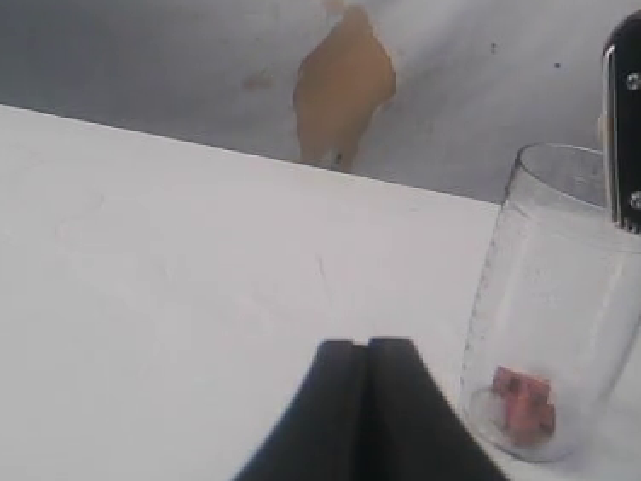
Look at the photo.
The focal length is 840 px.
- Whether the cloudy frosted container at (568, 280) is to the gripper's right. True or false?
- True
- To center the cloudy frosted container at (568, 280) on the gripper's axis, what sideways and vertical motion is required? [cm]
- Shift 9.9 cm to the right and 11.8 cm down.
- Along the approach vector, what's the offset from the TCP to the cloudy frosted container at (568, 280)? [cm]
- 24.8 cm along the approach axis.
